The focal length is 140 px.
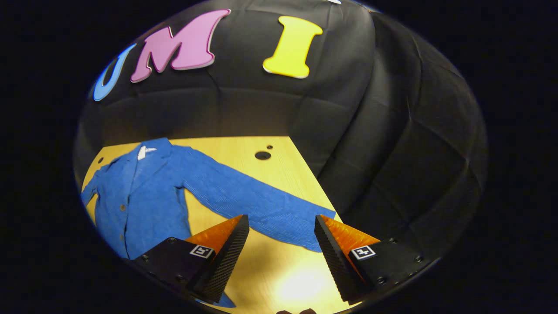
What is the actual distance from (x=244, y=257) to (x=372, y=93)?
87.5 centimetres

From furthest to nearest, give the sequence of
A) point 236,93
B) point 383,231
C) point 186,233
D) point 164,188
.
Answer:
point 383,231 → point 236,93 → point 164,188 → point 186,233

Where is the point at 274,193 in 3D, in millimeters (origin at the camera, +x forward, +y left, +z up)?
(341, 12, -94)

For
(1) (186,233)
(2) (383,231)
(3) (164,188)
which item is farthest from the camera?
(2) (383,231)

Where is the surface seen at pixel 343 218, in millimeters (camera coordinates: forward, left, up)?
(758, -413, -425)

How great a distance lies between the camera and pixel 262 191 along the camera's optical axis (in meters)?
0.34

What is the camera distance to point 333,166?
78.5 cm

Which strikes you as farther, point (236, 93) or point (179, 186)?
point (236, 93)

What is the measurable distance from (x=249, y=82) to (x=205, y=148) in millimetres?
311

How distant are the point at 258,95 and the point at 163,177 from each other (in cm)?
43.9

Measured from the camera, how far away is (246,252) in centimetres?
20.1

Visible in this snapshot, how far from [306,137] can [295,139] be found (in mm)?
61

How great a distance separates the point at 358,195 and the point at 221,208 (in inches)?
27.93

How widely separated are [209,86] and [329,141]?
2.179ft

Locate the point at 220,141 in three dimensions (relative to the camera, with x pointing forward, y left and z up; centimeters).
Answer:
(51.0, 23.4, 8.3)

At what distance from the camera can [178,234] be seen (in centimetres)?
18.0

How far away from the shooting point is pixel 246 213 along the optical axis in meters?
0.28

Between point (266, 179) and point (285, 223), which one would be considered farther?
point (266, 179)

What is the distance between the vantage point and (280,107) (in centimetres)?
51.8

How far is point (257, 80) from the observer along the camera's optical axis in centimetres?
40.3

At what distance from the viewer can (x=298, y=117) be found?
574mm

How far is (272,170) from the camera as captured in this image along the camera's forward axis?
0.42m

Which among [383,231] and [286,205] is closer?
[286,205]
